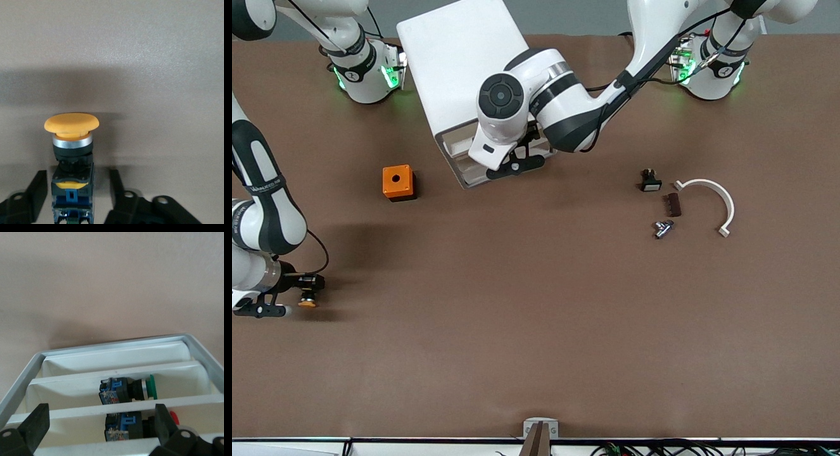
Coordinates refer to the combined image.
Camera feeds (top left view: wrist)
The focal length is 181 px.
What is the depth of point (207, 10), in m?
0.124
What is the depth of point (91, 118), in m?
0.134
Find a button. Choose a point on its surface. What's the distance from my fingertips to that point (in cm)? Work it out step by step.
Where the fingertips would meet: pixel (77, 178), depth ~ 16.4 cm
Button: pixel (72, 135), depth ~ 12.8 cm
Forward = object depth - fingertip depth = 12.8 - 16.4 = -3.6 cm
Right of the fingertips ~ -0.1 cm
Down from the fingertips ~ -4.4 cm
Total distance = sqrt(forward**2 + right**2 + down**2) = sqrt((-3.6)**2 + (-0.1)**2 + (-4.4)**2) = 5.7 cm
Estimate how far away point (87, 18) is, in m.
0.129
